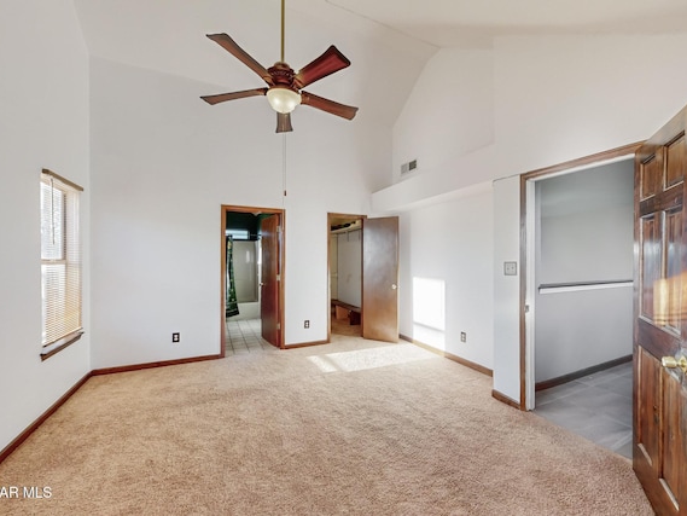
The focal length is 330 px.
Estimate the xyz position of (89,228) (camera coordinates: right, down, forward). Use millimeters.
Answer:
(-2951, -340, 3920)

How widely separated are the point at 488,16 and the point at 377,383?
363cm

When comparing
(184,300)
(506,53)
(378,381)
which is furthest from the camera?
(184,300)

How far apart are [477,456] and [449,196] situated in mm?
2820

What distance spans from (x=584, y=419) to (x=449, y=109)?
3799mm

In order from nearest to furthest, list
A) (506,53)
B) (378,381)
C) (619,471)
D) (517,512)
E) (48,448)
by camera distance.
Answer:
(517,512) < (619,471) < (48,448) < (506,53) < (378,381)

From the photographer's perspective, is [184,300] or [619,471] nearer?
[619,471]

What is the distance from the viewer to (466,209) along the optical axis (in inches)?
160

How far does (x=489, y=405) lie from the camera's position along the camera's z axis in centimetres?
299

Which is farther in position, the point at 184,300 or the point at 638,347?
the point at 184,300

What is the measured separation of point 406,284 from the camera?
5.37 m

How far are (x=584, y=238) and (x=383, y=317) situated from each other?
2.97m

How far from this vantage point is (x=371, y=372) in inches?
154

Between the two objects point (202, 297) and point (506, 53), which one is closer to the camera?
point (506, 53)

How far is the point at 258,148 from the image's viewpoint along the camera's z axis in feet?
15.7

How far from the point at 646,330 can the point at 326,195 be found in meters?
4.24

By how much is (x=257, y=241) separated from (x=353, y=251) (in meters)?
2.35

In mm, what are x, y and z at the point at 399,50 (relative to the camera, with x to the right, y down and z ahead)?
(767, -2843, 4452)

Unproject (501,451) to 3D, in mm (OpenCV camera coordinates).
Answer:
(1121, 1364, 2277)

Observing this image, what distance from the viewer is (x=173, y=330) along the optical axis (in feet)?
14.2

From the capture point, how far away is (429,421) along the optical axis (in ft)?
8.91

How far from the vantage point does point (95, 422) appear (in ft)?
9.26

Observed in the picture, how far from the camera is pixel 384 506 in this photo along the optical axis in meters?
1.79
